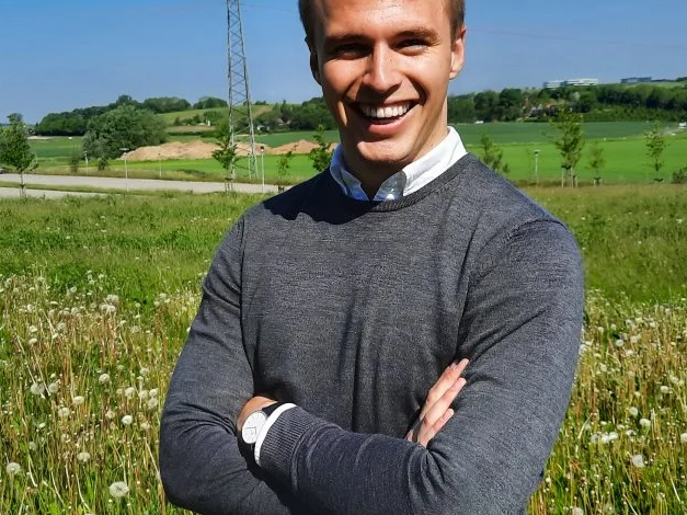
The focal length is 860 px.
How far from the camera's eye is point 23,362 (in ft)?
22.1

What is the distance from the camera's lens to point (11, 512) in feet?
13.9

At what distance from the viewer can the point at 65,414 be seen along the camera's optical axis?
4940 millimetres

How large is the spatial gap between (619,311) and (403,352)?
29.5 feet

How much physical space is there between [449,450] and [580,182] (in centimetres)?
6103

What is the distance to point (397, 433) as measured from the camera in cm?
180

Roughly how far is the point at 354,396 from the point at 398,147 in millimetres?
532

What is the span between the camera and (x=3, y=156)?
55.1m

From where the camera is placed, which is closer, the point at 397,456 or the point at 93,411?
the point at 397,456

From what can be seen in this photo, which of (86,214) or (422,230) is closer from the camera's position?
(422,230)

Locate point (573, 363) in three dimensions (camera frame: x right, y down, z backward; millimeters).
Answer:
(441, 203, -1646)

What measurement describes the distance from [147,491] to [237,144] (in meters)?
64.2

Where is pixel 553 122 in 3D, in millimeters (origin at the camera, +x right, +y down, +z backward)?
(13722, -8782, -56817)

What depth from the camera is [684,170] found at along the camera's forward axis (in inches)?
2207

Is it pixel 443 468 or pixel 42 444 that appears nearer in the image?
pixel 443 468

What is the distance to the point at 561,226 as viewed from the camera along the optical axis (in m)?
1.74

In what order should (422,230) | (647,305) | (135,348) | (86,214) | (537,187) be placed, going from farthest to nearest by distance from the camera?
1. (537,187)
2. (86,214)
3. (647,305)
4. (135,348)
5. (422,230)

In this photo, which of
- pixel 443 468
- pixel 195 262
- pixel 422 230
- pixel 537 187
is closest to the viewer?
pixel 443 468

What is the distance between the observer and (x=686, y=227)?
2018 centimetres

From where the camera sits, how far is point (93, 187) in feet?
168

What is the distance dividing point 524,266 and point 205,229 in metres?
18.1

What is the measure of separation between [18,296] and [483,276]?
360 inches

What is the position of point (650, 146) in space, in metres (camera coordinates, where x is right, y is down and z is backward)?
(21.61, -7.79, -61.27)
